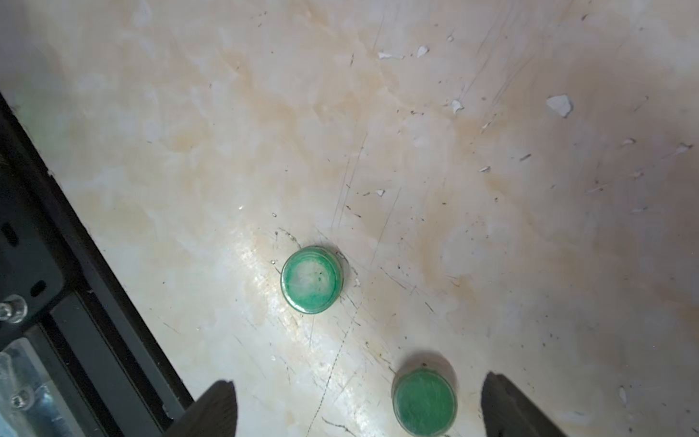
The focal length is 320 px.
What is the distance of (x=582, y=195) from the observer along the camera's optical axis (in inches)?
6.76

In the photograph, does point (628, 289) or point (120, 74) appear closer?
point (628, 289)

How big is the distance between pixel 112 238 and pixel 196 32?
128 mm

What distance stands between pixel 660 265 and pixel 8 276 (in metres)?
0.365

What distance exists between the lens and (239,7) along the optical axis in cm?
19.6

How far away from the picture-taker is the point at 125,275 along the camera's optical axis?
19.9 cm

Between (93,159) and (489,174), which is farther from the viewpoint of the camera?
(93,159)

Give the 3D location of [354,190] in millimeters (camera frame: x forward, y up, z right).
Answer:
(185, 15, 3)

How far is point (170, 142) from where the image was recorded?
0.198 meters

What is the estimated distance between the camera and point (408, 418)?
0.551 feet

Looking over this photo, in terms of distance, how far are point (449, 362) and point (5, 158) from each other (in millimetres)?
289

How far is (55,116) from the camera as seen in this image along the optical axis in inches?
8.14

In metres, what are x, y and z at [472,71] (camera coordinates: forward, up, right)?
(0.180, 0.078, 0.070)

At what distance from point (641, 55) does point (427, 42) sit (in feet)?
0.381

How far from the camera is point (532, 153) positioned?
0.575ft

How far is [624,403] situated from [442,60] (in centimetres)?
19.7

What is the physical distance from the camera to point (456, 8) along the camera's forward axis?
0.597 ft

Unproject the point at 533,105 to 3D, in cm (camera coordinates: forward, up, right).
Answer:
(17.6, 5.9, 10.3)

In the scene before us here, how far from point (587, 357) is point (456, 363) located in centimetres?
6.8

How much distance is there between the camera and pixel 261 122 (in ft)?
0.631

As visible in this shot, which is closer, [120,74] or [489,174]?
[489,174]
